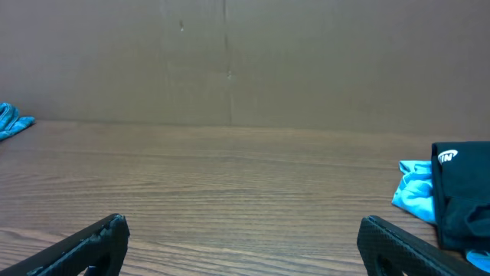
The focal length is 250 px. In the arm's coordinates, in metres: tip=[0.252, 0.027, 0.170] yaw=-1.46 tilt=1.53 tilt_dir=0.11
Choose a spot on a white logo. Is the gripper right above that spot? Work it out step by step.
White logo: at (446, 156)
Spot straight below the gripper: below the picture
Error right in the picture ~ 0.290 m
Error up in the picture ~ 0.234 m
Picture right, in the arm's axes = (cos(yaw), sin(yaw)) = (cos(-1.46), sin(-1.46)) = (0.111, -0.994)
Picture up, in the arm's axes = (-sin(yaw), cos(yaw)) = (0.994, 0.111)
Move = error right * picture right + error up * picture up = 0.290 * (0.111, -0.994) + 0.234 * (0.994, 0.111) = (0.265, -0.262) m
Goal = tip + move = (0.252, 0.027) + (0.265, -0.262) = (0.517, -0.235) m
Distance to move = sqrt(0.265**2 + (-0.262)**2) = 0.373 m
Lined up (within 0.02 m)? 0.373 >= 0.02, so no
